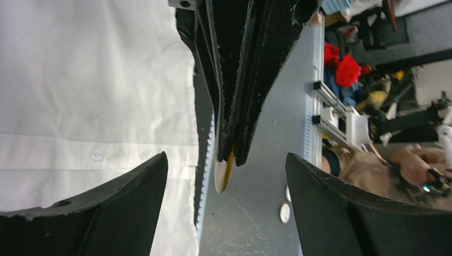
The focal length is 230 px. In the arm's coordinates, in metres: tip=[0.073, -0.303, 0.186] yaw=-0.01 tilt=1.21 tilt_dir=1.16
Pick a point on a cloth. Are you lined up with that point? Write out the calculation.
Cloth: at (98, 92)
Spot straight below the gripper: (124, 161)
Offset right in the picture ≈ -0.034 m
Offset up in the picture ≈ 0.076 m
Picture right, in the arm's axes = (cos(yaw), sin(yaw)) = (cos(-0.01), sin(-0.01)) = (1.000, -0.010)
Picture up, in the arm's axes = (-sin(yaw), cos(yaw)) = (0.010, 1.000)
Move = offset right · picture right + offset up · picture up = -0.034 · (1.000, -0.010) + 0.076 · (0.010, 1.000) = (-0.033, 0.076) m
Target = tip + move = (0.073, -0.303) + (-0.033, 0.076) = (0.040, -0.227) m
Distance to move = √((-0.033)² + 0.076²) = 0.083 m
Lined up (within 0.02 m)? 0.083 ≥ 0.02, so no
